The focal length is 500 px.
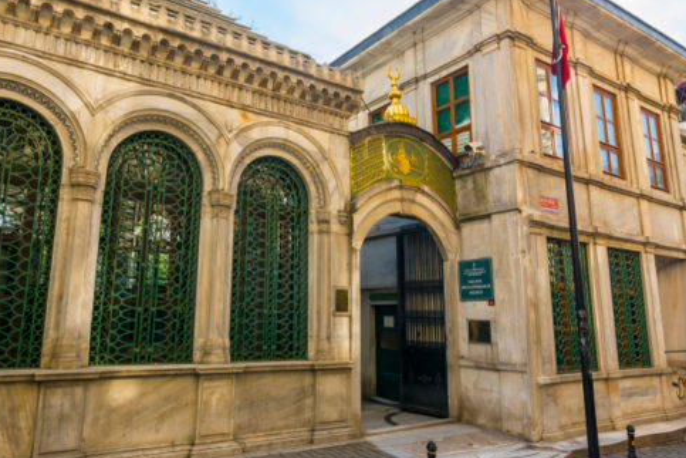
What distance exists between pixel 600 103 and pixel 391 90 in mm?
5468

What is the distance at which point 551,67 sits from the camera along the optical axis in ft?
42.1

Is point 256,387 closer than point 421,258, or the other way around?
point 256,387

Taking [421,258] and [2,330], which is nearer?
[2,330]

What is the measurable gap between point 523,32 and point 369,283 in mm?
7520

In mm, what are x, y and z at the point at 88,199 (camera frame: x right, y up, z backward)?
(-3812, 436, -7141)

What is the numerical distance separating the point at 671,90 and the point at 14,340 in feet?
60.4

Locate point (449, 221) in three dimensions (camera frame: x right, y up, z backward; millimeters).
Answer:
(2390, 202, -11891)

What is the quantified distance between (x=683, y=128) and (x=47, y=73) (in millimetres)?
23278

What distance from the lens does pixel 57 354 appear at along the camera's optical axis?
6718 millimetres

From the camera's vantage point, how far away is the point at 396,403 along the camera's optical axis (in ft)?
43.7

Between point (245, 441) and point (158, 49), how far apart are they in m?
6.67

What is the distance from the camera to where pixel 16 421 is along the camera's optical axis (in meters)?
6.31

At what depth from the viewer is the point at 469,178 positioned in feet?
39.8

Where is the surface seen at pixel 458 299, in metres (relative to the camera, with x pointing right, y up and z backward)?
(2.53, -1.56, -11.76)

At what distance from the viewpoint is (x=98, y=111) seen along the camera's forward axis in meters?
7.45

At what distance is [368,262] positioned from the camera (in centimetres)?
1487

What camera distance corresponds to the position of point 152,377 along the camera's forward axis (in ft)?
24.5

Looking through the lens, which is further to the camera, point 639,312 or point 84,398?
point 639,312

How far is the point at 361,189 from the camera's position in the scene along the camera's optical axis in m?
10.5

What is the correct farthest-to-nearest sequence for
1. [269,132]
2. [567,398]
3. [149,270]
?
1. [567,398]
2. [269,132]
3. [149,270]

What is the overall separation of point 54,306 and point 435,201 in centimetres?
802

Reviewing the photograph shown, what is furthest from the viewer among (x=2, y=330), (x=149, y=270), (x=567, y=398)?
(x=567, y=398)
